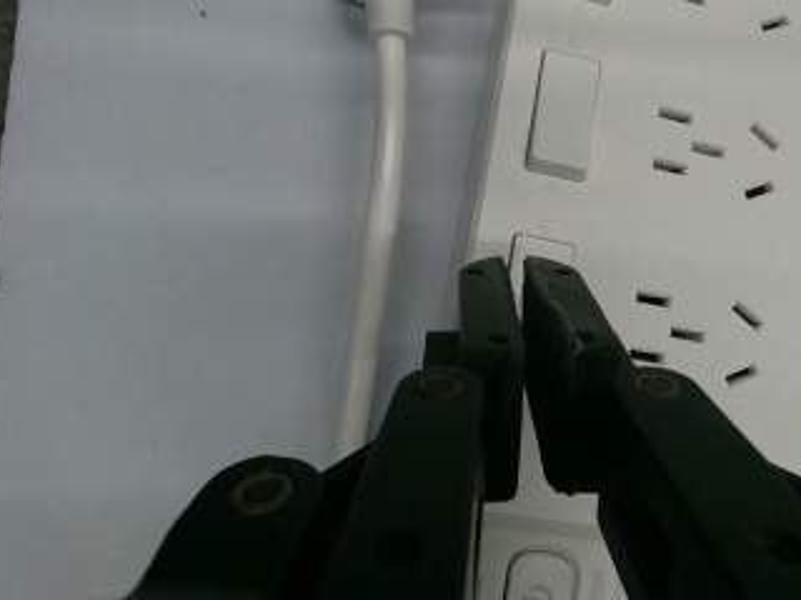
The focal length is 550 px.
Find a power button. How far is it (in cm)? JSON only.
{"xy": [541, 571], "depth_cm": 10.7}
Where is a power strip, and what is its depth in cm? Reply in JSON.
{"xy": [652, 168], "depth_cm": 12.3}
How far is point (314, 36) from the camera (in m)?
0.14
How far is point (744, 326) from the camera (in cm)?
12.3
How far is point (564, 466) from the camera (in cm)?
7.9
